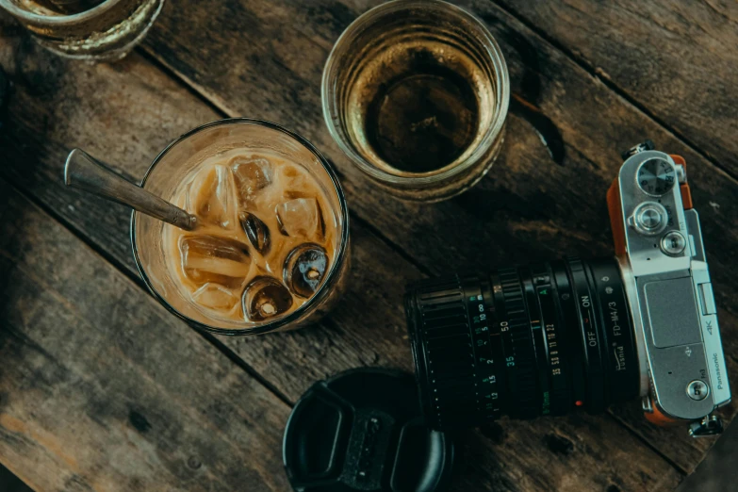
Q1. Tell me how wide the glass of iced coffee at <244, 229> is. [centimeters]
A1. 8.5 centimeters

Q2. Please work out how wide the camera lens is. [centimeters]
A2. 5.8 centimeters

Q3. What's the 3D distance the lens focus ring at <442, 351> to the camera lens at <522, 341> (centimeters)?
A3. 3.1 centimeters

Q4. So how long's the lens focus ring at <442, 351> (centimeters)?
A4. 5.5 centimeters

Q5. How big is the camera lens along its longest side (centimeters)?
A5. 8.5 centimeters

